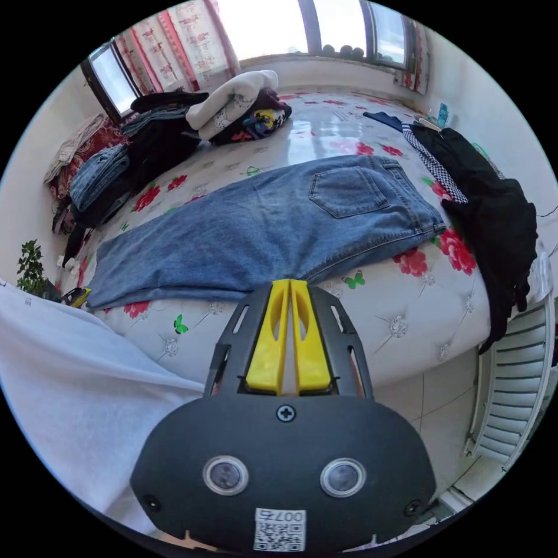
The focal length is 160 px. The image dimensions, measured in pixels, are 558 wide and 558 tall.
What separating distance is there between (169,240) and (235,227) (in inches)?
7.12

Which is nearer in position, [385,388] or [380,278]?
[385,388]

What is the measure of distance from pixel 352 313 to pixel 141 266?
0.476 metres

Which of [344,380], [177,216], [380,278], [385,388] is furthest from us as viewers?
[177,216]

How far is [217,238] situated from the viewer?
0.995ft

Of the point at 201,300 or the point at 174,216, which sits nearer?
the point at 201,300

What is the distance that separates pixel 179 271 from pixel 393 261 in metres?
0.404

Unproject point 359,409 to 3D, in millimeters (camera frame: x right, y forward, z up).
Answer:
(27, 41, -44)

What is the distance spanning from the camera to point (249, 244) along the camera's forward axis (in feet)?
0.936

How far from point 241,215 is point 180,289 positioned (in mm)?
187

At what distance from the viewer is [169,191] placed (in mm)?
452

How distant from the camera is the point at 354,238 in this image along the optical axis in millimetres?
247

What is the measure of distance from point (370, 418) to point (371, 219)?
0.983 feet

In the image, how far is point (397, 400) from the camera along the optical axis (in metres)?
0.165

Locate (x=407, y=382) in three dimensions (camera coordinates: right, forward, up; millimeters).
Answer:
(194, 171, -152)

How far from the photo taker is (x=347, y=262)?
0.247 metres

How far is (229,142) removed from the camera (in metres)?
0.503

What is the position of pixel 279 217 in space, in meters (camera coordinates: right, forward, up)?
(0.000, 0.296, 0.114)

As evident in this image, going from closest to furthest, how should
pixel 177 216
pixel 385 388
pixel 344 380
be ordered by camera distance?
pixel 344 380, pixel 385 388, pixel 177 216

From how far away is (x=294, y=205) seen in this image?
0.300m

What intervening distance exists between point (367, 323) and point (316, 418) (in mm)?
213

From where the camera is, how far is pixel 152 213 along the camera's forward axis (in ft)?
1.388
